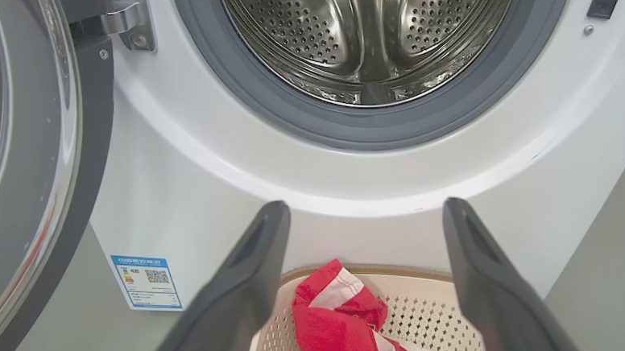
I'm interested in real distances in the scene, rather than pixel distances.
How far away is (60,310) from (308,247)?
16.21 inches

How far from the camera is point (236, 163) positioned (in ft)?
1.455

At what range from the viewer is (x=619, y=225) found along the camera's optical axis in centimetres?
76.8

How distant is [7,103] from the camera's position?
0.249 m

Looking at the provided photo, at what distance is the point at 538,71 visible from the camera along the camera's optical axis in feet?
1.164

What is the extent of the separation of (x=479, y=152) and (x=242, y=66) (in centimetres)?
26.4

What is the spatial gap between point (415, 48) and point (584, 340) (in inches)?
22.38

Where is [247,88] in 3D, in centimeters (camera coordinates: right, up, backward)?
(-6.1, 8.5, -39.0)

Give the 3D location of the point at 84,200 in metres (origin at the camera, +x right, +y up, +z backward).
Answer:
(-0.182, -0.021, -0.338)

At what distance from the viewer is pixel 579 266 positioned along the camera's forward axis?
67.7 cm

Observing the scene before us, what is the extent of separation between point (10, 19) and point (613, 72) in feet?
1.509

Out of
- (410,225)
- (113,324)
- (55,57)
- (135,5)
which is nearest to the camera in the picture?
(55,57)

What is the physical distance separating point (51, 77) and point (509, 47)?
355 mm

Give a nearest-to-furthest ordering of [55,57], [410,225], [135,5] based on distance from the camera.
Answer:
[55,57]
[135,5]
[410,225]

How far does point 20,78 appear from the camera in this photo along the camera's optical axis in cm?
23.6

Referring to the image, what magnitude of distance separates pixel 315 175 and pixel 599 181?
326 millimetres

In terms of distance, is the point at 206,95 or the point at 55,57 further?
the point at 206,95

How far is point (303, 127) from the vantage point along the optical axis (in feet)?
1.355

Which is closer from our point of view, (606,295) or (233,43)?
(233,43)

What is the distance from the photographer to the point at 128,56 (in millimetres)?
380

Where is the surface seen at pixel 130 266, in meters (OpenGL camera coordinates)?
(-0.235, -0.119, -0.541)

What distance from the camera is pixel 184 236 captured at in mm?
495

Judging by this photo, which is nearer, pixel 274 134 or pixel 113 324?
pixel 274 134
